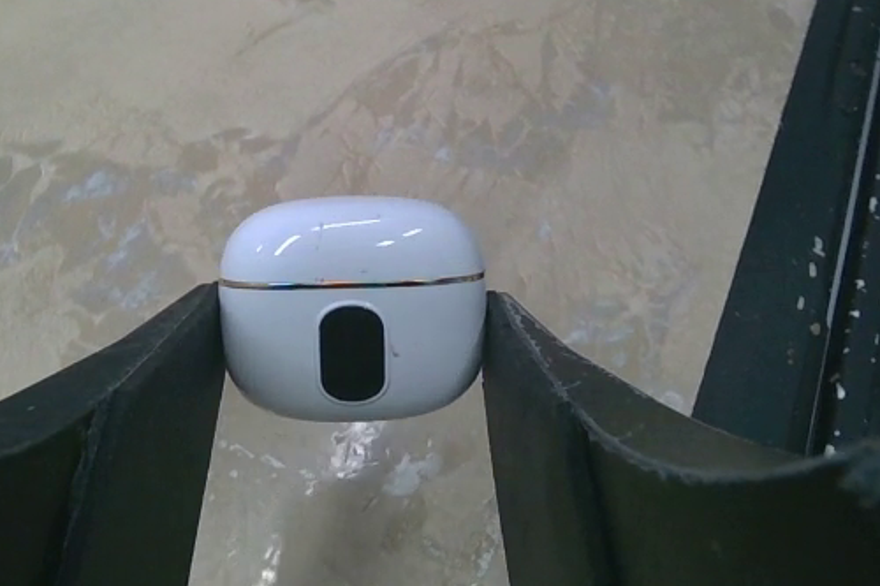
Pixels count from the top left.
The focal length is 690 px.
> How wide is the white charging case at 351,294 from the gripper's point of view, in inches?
2.0 in.
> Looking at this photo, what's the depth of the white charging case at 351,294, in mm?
128 mm.
